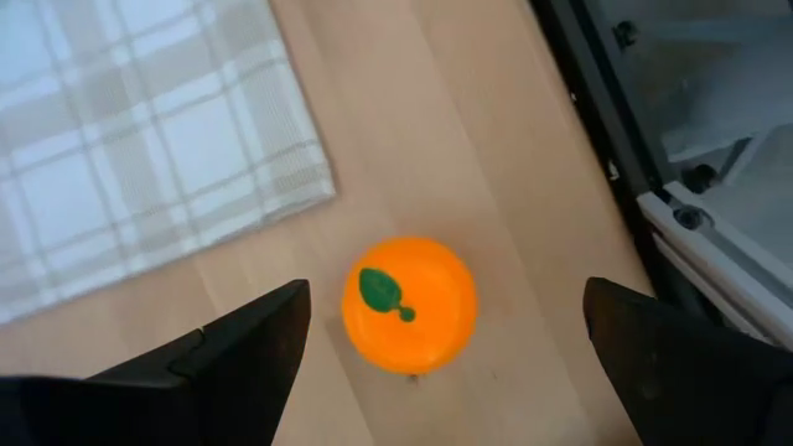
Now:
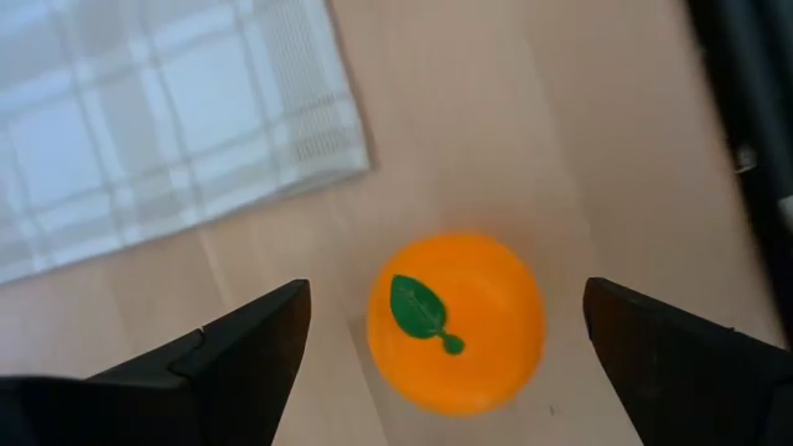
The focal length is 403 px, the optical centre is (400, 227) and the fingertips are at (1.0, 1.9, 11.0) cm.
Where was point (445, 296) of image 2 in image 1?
[400, 279]
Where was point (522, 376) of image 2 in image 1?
[461, 339]
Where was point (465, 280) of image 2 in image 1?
[414, 268]
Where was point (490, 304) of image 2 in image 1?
[431, 282]
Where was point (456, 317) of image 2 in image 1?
[408, 294]
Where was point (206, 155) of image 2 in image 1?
[201, 194]
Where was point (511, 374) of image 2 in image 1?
[451, 336]
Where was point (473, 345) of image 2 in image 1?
[422, 314]
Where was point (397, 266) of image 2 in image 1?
[363, 263]
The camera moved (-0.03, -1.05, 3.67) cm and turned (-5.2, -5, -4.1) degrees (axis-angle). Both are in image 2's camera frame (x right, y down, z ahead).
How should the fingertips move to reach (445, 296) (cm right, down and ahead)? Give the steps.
Same point in image 1: (400, 279)
Lens distortion: small
Corrected for the turn = (400, 279) rotated by (5.2, 5, 4.1) degrees = (433, 243)
Shift in y = 243 - 296 = -53 px
Pixels from centre = 243 - 227 = 16 px
Depth = (focal length * move down - pixels from centre * move ahead) / shift = (403 * (-1.05) - 16 * 3.67) / (-53) = (-423.15 - 58.72) / (-53) = -481.87 / (-53) = 9.1 cm
Right of the camera = (x - centre x) * depth / focal length = (445 - 400) * 9.1 / 403 = 1.0 cm
Down from the camera = (y - centre y) * depth / focal length = (296 - 227) * 9.1 / 403 = 1.6 cm
From the fingertips = (right, down, depth) - fingertips = (1.0, 1.6, 9.1) - (1.0, 1.9, 11.0) = (0.0, -0.3, -1.9) cm
Between the fingers? yes
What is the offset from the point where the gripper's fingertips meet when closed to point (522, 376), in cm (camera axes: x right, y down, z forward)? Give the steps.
Same point in image 1: (461, 339)
Lens distortion: small
Corrected for the turn = (461, 339) rotated by (5.2, 5, 4.1) degrees = (489, 307)
Shift in y = 307 - 376 = -69 px
Pixels from centre = 307 - 227 = 80 px
Depth = (focal length * move down - pixels from centre * move ahead) / shift = (403 * (-1.05) - 80 * 3.67) / (-69) = (-423.15 - 293.6) / (-69) = -716.75 / (-69) = 10.4 cm
Right of the camera = (x - centre x) * depth / focal length = (522 - 400) * 10.4 / 403 = 3.1 cm
Down from the camera = (y - centre y) * depth / focal length = (376 - 227) * 10.4 / 403 = 3.8 cm
From the fingertips = (right, down, depth) - fingertips = (3.1, 3.8, 10.4) - (1.0, 1.9, 11.0) = (2.1, 1.9, -0.6) cm
Between the fingers? maybe
